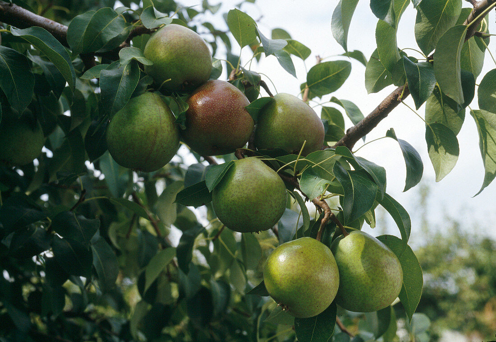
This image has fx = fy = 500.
Judging by the image, how wide do you think the green pear at (365, 273) is (mm)? Just the number.
Answer: 78
How much is the distance from the green pear at (365, 273) to the glossy leaf at (450, 62) (mm)? Just the number.
Answer: 218
Estimate the camera's range to the glossy leaf at (450, 62). Measure in mm. Just the number.
Answer: 478
